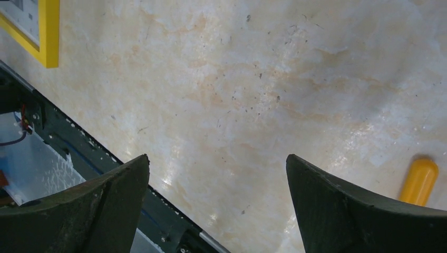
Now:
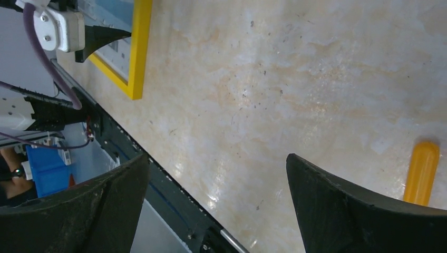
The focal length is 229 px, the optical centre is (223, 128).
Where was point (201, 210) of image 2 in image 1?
[177, 213]
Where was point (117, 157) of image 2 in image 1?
[68, 154]
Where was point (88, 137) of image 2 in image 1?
[25, 129]
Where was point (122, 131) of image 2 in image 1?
[73, 125]
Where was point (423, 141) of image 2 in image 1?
[421, 158]
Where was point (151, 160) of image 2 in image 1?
[113, 159]
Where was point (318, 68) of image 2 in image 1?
[323, 77]
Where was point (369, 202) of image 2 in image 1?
on the gripper
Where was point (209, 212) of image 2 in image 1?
[186, 215]
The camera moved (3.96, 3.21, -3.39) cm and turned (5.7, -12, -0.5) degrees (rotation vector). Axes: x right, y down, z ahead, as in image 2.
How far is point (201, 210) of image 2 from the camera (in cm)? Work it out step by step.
Match in image 1: (177, 213)
Lens distortion: small
With the camera's turn undone = (177, 213) rotated by (-5.7, 12, 0.5) degrees = (224, 238)
Disparity in y = 238 − 210 = 28 px
Pixels from centre = 238 − 128 = 110 px
Depth = (focal length × move down − pixels from centre × move ahead) ÷ disparity = (229 × 3.21 − 110 × (-3.39)) ÷ 28 = (735.09 − (-372.9)) ÷ 28 = 1107.99 ÷ 28 = 39.6 cm
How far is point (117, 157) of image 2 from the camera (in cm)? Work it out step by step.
Match in image 1: (68, 154)
Lens distortion: small
With the camera's turn undone = (68, 154) rotated by (-5.7, 12, 0.5) degrees = (128, 172)
Disparity in y = 172 − 157 = 15 px
Pixels from centre = 172 − 128 = 44 px
Depth = (focal length × move down − pixels from centre × move ahead) ÷ disparity = (229 × 3.21 − 44 × (-3.39)) ÷ 15 = (735.09 − (-149.16)) ÷ 15 = 884.25 ÷ 15 = 59.0 cm
